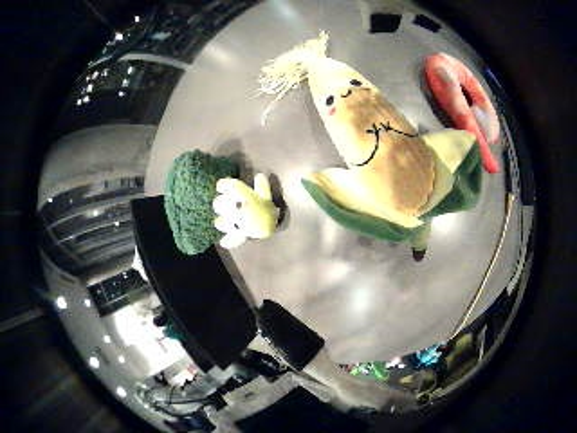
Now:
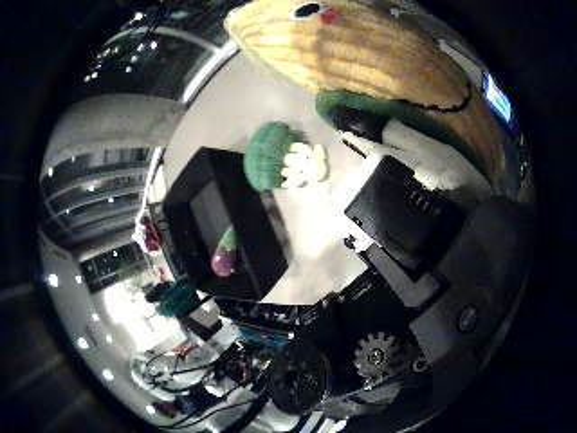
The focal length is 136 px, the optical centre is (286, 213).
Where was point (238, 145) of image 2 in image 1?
hidden
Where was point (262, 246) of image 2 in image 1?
[215, 314]
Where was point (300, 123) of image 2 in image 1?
[241, 140]
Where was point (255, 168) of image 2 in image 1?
[175, 227]
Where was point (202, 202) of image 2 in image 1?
hidden
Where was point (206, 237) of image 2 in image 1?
hidden
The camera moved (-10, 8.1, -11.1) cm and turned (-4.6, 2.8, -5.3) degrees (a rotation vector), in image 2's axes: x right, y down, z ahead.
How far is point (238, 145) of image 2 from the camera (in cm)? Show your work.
In image 1: hidden, so can't triangulate
Depth by eye ~ 37.3 cm
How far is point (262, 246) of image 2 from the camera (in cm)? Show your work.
In image 1: (215, 314)
Lens distortion: too large to triangulate
Depth by eye ~ 31.2 cm
